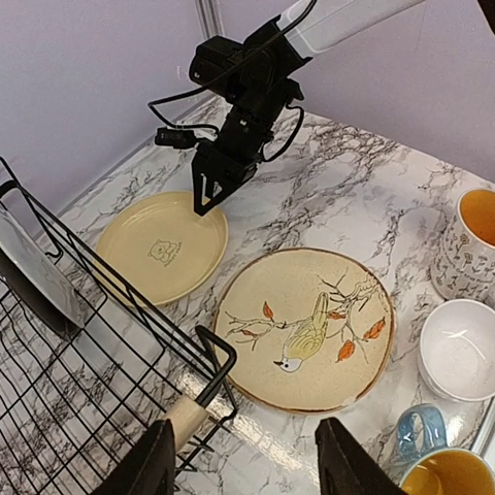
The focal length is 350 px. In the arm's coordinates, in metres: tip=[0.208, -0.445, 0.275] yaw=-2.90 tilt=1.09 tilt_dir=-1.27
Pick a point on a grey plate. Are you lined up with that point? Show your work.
Grey plate: pixel (21, 263)
Spot straight below the gripper: (281, 471)
Offset right in the image ≈ -0.221 m
Offset up in the image ≈ 0.154 m
Image right, in the arm's axes = (cos(yaw), sin(yaw)) = (cos(-2.90), sin(-2.90)) = (-0.971, -0.239)
Image up, in the arm's axes = (-sin(yaw), cos(yaw)) = (0.239, -0.971)
Move = offset right · image right + offset up · image up = -0.221 · (-0.971, -0.239) + 0.154 · (0.239, -0.971) = (0.251, -0.097) m
Goal = tip + move = (0.208, -0.445) + (0.251, -0.097) = (0.459, -0.542) m
Distance to move = √(0.251² + (-0.097)²) = 0.269 m
Lined up (within 0.02 m)? 0.269 ≥ 0.02, so no
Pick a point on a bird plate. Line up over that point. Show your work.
Bird plate: pixel (303, 330)
Spot straight below the gripper: (281, 471)
Offset right in the image ≈ 0.034 m
Offset up in the image ≈ 0.149 m
Image right, in the arm's axes = (cos(yaw), sin(yaw)) = (cos(-2.90), sin(-2.90)) = (-0.971, -0.239)
Image up, in the arm's axes = (-sin(yaw), cos(yaw)) = (0.239, -0.971)
Move = offset right · image right + offset up · image up = 0.034 · (-0.971, -0.239) + 0.149 · (0.239, -0.971) = (0.003, -0.153) m
Goal = tip + move = (0.208, -0.445) + (0.003, -0.153) = (0.211, -0.598) m
Distance to move = √(0.003² + (-0.153)²) = 0.153 m
Lined up to begin with (within 0.02 m)? 0.153 ≥ 0.02, so no
